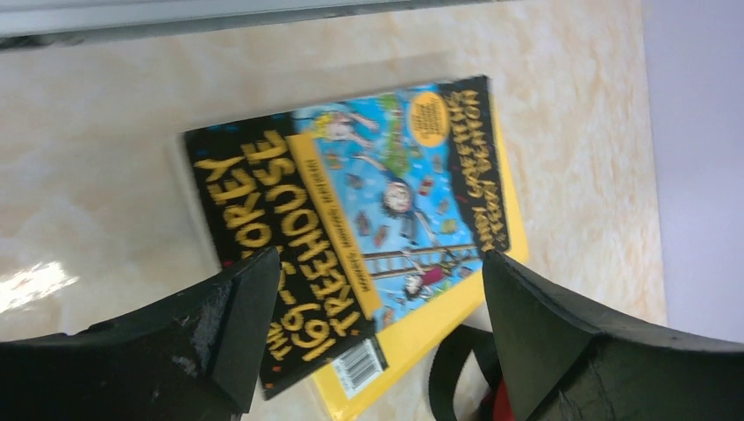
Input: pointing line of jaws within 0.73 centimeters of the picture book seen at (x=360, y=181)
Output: no
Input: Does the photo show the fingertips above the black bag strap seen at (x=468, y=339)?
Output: yes
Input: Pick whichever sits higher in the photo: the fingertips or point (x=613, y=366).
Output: the fingertips
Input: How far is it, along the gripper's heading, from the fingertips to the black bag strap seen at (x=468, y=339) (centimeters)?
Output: 2.6 centimeters
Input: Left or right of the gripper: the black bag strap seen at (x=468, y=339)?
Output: right
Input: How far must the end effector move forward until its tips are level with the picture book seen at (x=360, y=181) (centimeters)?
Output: 5.7 centimeters
